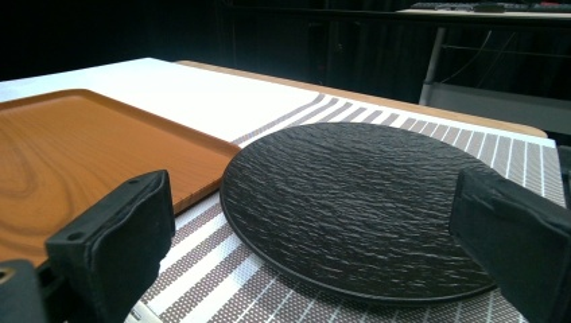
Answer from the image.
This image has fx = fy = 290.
How much further from the camera does pixel (513, 82) appear to be than pixel (154, 70)?
Answer:
Looks like 892 millimeters.
How much further from the camera does pixel (517, 15) appear to be than pixel (125, 104)?
Answer:
Looks like 494 millimeters.
How much further from the camera does pixel (525, 73) appear to be than pixel (31, 113)?
Answer:
Looks like 1068 millimeters.
What distance separates pixel (46, 100) from the camera?
Answer:
429 millimeters or so.
Can you estimate how far pixel (154, 70) is from pixel (525, 73)?
Answer:
Roughly 1725 millimeters in a straight line.
